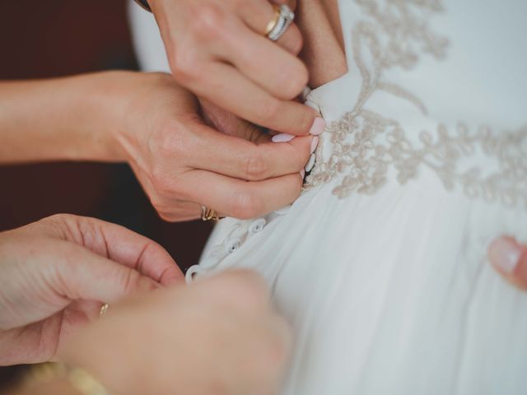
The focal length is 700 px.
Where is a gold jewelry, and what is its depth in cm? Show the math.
Location: (280, 22)
Edge pixels: (271, 40), (288, 6)
Size in pixels = √((288 − 271)² + (40 − 6)²) = 38 px
True size ≈ 1.9 cm
Depth = focal length × true size ÷ size in pixels = 700 × 1.9 ÷ 38 = 35.0 cm
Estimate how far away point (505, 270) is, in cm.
32.8
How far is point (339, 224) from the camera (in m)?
0.36
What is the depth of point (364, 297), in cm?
34.1
